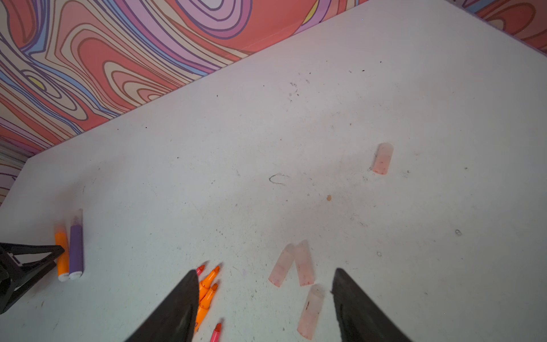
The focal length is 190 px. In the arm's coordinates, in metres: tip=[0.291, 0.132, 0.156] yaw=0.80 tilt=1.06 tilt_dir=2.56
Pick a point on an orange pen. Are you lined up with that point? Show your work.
Orange pen: at (206, 302)
Spot straight below the gripper: (303, 289)
Offset right in the image ≈ -0.115 m
Offset up in the image ≈ -0.010 m
Image right, in the arm's axes = (cos(yaw), sin(yaw)) = (cos(0.80), sin(0.80)) = (0.697, 0.717)
Image up, in the arm's axes = (-sin(yaw), cos(yaw)) = (-0.717, 0.697)
Move = offset right × image right + offset up × image up = -0.115 × (0.697, 0.717) + (-0.010) × (-0.717, 0.697) = (-0.073, -0.089) m
New position = tip + move = (0.291, 0.132) + (-0.073, -0.089) = (0.218, 0.043) m
Length of the move = √((-0.073)² + (-0.089)²) = 0.115 m
Lined up (within 0.02 m)? 0.115 ≥ 0.02, so no
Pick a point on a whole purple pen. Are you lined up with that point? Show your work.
Whole purple pen: at (77, 230)
Spot straight below the gripper: (303, 289)
Offset right in the image ≈ -0.409 m
Offset up in the image ≈ 0.096 m
Image right, in the arm's axes = (cos(yaw), sin(yaw)) = (cos(0.80), sin(0.80)) = (0.697, 0.717)
Image up, in the arm's axes = (-sin(yaw), cos(yaw)) = (-0.717, 0.697)
Move = offset right × image right + offset up × image up = -0.409 × (0.697, 0.717) + 0.096 × (-0.717, 0.697) = (-0.354, -0.226) m
New position = tip + move = (0.291, 0.132) + (-0.354, -0.226) = (-0.063, -0.094) m
Length of the move = √((-0.354)² + (-0.226)²) = 0.420 m
Lined up (within 0.02 m)? 0.420 ≥ 0.02, so no
